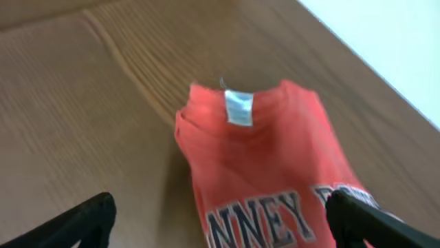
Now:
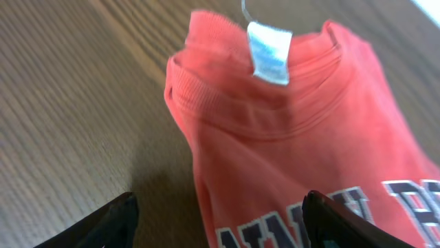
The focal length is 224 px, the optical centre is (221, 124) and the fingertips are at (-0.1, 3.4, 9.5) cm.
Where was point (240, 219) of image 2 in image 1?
[218, 206]
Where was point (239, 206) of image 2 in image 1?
[217, 198]
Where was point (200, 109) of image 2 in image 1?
[196, 144]
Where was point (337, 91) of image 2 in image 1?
[285, 128]
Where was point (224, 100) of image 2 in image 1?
[210, 138]
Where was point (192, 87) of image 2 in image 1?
[191, 131]
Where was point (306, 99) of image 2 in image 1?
[264, 134]
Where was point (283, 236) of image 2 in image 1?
[242, 215]
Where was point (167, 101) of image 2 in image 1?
[176, 138]
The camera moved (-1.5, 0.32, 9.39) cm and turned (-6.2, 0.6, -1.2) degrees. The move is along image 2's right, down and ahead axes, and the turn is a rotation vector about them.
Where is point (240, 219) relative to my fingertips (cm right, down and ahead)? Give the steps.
Match in image 1: (218, 206)
Lens distortion: small
Corrected for the turn = (218, 206) rotated by (6.2, -0.6, 1.2) degrees = (214, 179)
Parallax in y = 179 - 219 = -40 px
Pixels from centre = 179 - 124 = 55 px
Depth = (focal length * move down - pixels from centre * move ahead) / parallax = (224 * 0.32 - 55 * 9.39) / (-40) = (71.68 - 516.45) / (-40) = -444.77 / (-40) = 11.1 cm
Right of the camera = (x - centre x) * depth / focal length = (240 - 221) * 11.1 / 224 = 0.9 cm
Down from the camera = (y - centre y) * depth / focal length = (219 - 124) * 11.1 / 224 = 4.7 cm
Offset = (right, down, depth) - fingertips = (0.9, 4.7, 11.1) - (-0.1, 3.4, 9.5) = (1.0, 1.3, 1.6) cm
Would the fingertips close on that exact spot? no
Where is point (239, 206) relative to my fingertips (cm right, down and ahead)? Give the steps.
Match in image 1: (217, 198)
Lens distortion: small
Corrected for the turn = (217, 198) rotated by (6.2, -0.6, 1.2) degrees = (214, 172)
Parallax in y = 172 - 206 = -34 px
Pixels from centre = 172 - 124 = 48 px
Depth = (focal length * move down - pixels from centre * move ahead) / parallax = (224 * 0.32 - 48 * 9.39) / (-34) = (71.68 - 450.72) / (-34) = -379.04 / (-34) = 11.1 cm
Right of the camera = (x - centre x) * depth / focal length = (239 - 221) * 11.1 / 224 = 0.9 cm
Down from the camera = (y - centre y) * depth / focal length = (206 - 124) * 11.1 / 224 = 4.1 cm
Offset = (right, down, depth) - fingertips = (0.9, 4.1, 11.1) - (-0.1, 3.4, 9.5) = (1.0, 0.7, 1.6) cm
Would the fingertips close on that exact spot? maybe
